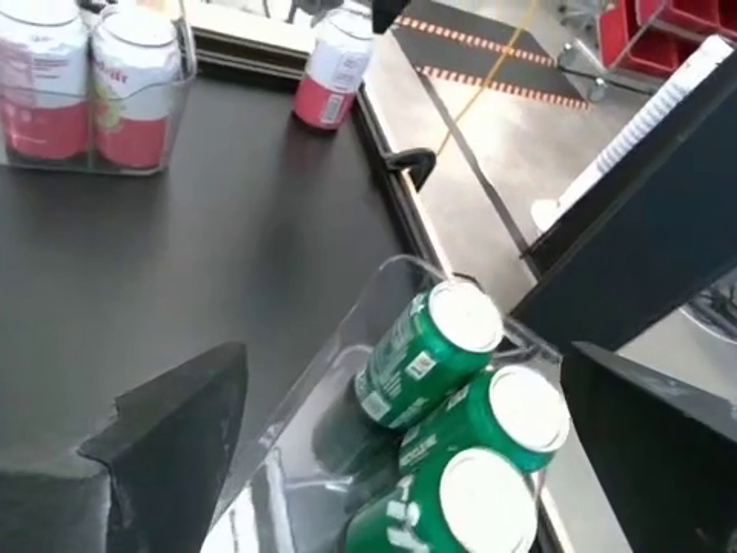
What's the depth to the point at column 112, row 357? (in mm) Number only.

349

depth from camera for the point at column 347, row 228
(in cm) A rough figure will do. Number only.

53

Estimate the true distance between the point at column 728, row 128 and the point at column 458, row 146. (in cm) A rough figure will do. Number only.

169

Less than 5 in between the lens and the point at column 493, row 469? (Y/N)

N

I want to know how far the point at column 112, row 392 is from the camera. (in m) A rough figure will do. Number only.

0.33

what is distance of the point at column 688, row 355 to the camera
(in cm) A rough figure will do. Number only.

242

